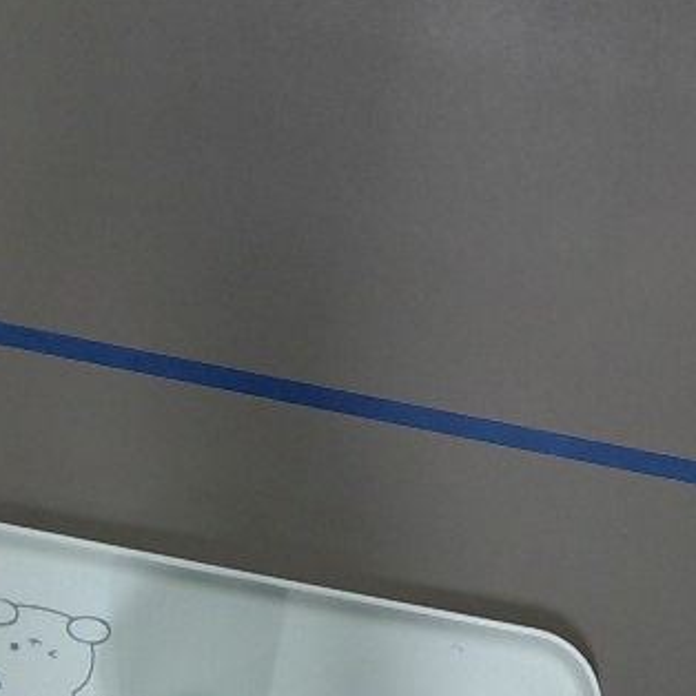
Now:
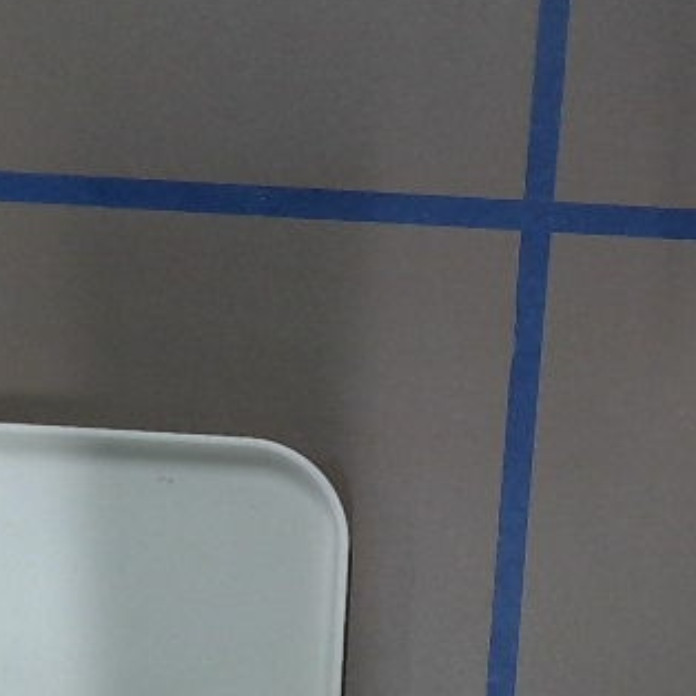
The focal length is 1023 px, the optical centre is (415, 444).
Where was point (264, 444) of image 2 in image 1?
[544, 634]
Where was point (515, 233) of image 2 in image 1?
out of view
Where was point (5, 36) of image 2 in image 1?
[384, 293]
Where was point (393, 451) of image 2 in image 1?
[636, 647]
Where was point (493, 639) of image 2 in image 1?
out of view
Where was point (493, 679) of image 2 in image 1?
out of view
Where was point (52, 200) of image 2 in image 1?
[400, 421]
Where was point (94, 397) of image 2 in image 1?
[408, 575]
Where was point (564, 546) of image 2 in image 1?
out of view
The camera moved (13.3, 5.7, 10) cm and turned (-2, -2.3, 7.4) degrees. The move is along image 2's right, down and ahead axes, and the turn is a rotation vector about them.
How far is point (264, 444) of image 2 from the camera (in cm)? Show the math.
In image 1: (544, 634)
Lens distortion: small
With the camera's turn undone = (544, 634) rotated by (2, 2.3, -7.4) degrees = (606, 578)
Shift in x = 606 - 264 = 342 px
Pixels from centre = 606 - 415 = 191 px
Depth = (focal length · move right - pixels from centre · move ahead) / shift = (1023 · 13.3 - 191 · 10) / 342 = (13605.9 - 1910) / 342 = 11695.9 / 342 = 34.2 cm
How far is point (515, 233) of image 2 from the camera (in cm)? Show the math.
In image 1: out of view, so can't triangulate
Depth by eye ≈ 34.2 cm
